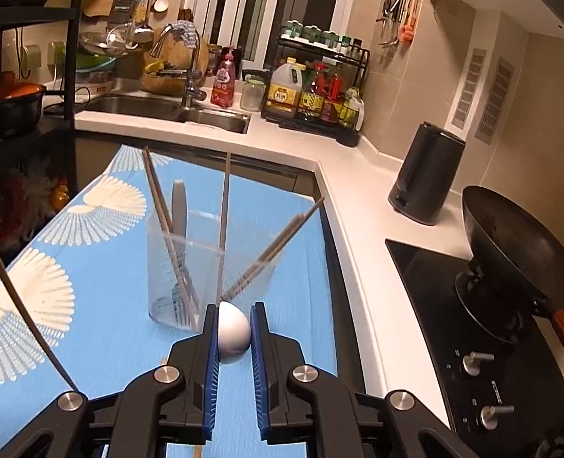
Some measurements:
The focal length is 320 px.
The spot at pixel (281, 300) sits 19 in from the camera.
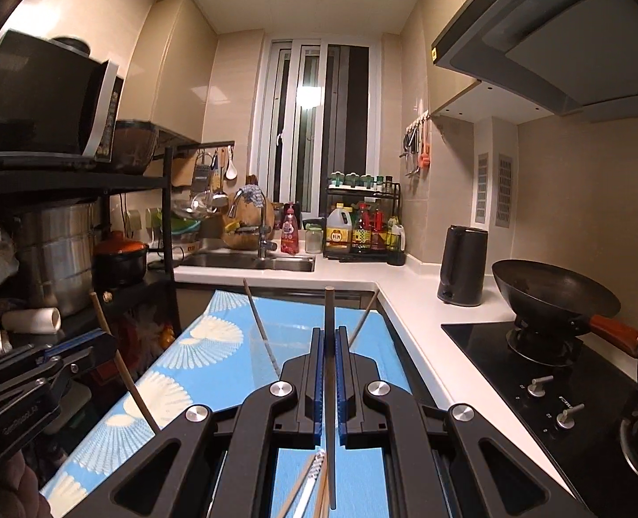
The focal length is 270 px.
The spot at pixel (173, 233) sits 51 in from the camera.
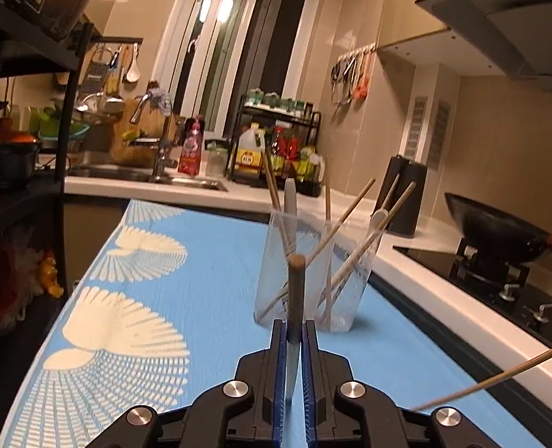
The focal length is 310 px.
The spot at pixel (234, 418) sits 3 in from the camera.
